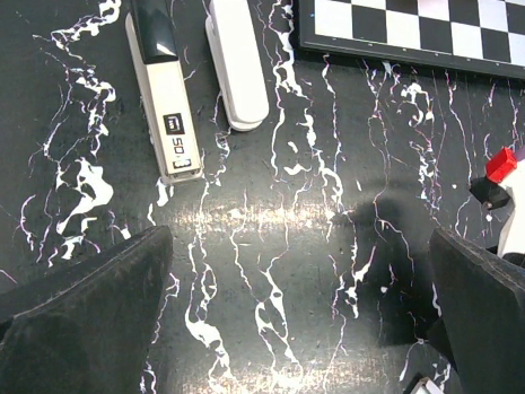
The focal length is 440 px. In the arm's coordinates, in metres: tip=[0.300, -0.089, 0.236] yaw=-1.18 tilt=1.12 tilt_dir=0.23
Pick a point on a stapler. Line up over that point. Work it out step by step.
Stapler: pixel (149, 29)
Spot straight below the gripper: (215, 264)
Offset right in the image ≈ -0.063 m
Offset up in the image ≈ 0.164 m
Image right, in the arm's axes = (cos(yaw), sin(yaw)) = (cos(-1.18), sin(-1.18)) = (0.381, -0.925)
Image up, in the arm's axes = (-sin(yaw), cos(yaw)) = (0.925, 0.381)
Move = offset right × image right + offset up × image up = -0.063 × (0.381, -0.925) + 0.164 × (0.925, 0.381) = (0.128, 0.121) m
Target = tip + move = (0.300, -0.089) + (0.128, 0.121) = (0.428, 0.032) m
Distance to move = √(0.128² + 0.121²) = 0.176 m
Lined up already (within 0.02 m)? 0.176 ≥ 0.02, so no
